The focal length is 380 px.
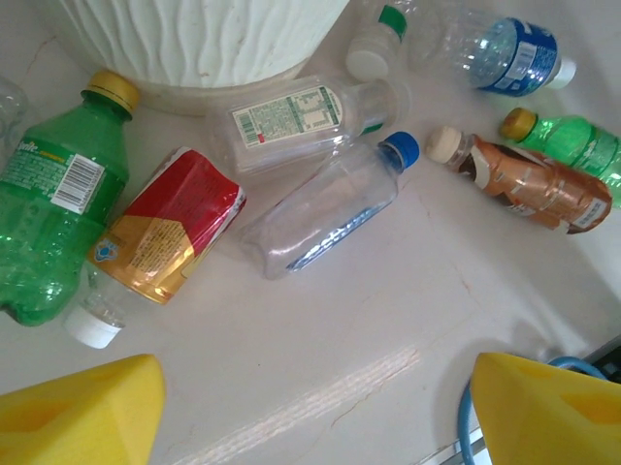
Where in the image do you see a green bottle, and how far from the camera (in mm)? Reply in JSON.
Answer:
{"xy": [53, 218], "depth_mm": 210}

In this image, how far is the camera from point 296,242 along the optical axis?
25.8 centimetres

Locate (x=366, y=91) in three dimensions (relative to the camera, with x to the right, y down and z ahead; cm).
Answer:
(4.3, -10.9, 29.6)

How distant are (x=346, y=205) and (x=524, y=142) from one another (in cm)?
21.8

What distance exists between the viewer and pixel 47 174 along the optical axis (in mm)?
208

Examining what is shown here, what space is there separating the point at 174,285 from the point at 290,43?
6.42 inches

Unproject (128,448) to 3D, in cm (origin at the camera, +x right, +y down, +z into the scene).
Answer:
(-3.8, 4.5, 7.8)

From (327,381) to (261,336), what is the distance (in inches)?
2.54

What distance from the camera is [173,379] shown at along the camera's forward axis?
26.8 centimetres

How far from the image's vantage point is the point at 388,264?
0.331 metres

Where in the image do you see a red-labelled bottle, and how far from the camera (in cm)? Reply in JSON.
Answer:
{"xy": [170, 228], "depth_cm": 22.5}

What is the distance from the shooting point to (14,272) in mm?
202

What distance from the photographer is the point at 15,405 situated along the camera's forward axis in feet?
0.226

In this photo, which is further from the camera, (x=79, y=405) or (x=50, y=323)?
(x=50, y=323)

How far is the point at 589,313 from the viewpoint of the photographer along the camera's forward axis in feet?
1.293

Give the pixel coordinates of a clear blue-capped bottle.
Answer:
(330, 208)

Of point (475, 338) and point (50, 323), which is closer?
point (50, 323)

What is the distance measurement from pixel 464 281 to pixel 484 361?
284 mm

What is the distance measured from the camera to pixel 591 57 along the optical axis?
1.475ft

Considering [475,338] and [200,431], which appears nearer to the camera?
[200,431]
